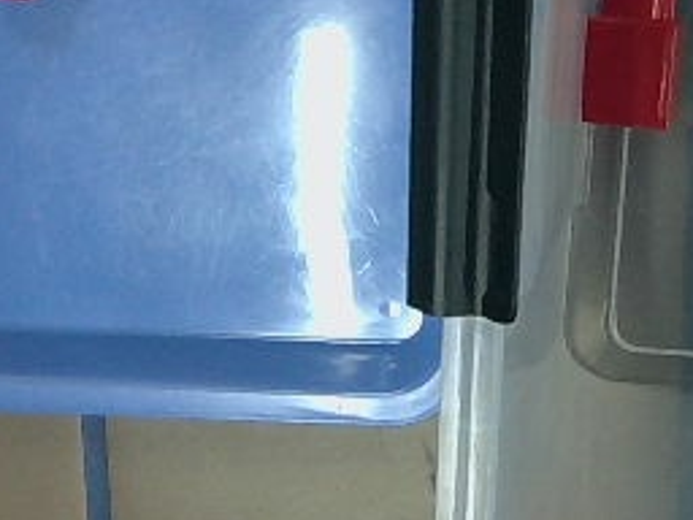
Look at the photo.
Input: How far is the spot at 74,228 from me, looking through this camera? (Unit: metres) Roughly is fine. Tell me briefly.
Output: The camera is separated from the spot at 74,228 by 0.51m.
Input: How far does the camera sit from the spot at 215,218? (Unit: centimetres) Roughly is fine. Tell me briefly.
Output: The depth of the spot at 215,218 is 50cm.
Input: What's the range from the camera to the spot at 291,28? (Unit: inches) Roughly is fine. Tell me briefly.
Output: The camera is separated from the spot at 291,28 by 19in.
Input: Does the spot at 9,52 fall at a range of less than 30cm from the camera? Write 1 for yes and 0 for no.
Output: 0
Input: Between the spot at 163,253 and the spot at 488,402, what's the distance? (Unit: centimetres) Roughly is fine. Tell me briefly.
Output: The distance from the spot at 163,253 to the spot at 488,402 is 22cm.
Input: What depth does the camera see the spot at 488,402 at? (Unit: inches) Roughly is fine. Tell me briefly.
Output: Seen from the camera, the spot at 488,402 lies at a depth of 12in.
